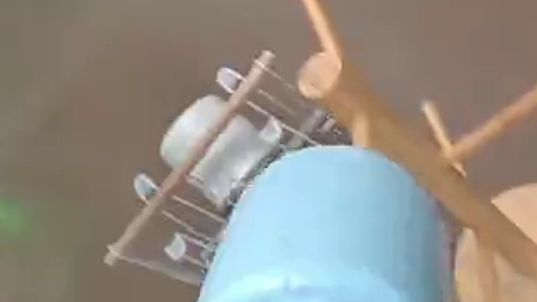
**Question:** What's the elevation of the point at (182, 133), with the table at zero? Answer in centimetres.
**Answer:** 16.3 cm

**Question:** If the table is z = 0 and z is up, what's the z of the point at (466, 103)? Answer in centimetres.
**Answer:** 0.0 cm

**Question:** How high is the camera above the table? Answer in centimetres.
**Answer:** 55.5 cm

